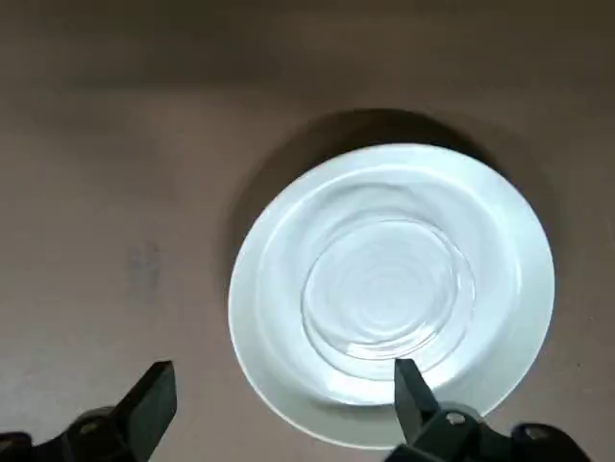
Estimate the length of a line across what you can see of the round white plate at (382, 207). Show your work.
True size ≈ 18.5 cm
Edges: (234, 346), (546, 238)
Size in the image = √((546 - 234)² + (346 - 238)²) = 330 px
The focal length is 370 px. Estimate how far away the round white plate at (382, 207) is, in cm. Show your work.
Depth = focal length × true size / size in the image = 370 × 18.5 / 330 = 20.7 cm
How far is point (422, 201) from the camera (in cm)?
21.2
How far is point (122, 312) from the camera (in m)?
0.225
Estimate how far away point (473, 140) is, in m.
0.210
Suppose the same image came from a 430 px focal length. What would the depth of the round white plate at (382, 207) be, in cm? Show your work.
Depth = focal length × true size / size in the image = 430 × 18.5 / 330 = 24.1 cm
